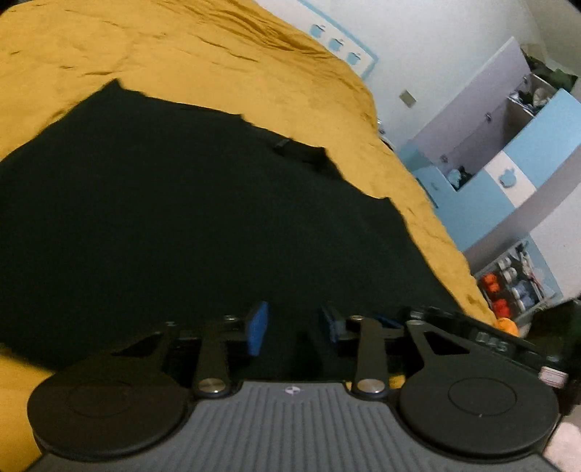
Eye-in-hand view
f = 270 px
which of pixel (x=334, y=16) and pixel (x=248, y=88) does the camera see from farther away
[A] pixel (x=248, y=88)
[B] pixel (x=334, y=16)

[B] pixel (x=334, y=16)

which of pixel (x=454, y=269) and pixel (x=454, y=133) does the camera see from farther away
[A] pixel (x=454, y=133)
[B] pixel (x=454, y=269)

[A] pixel (x=454, y=133)

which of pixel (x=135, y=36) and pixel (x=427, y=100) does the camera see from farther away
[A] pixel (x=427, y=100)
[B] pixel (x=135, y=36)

[A] pixel (x=427, y=100)

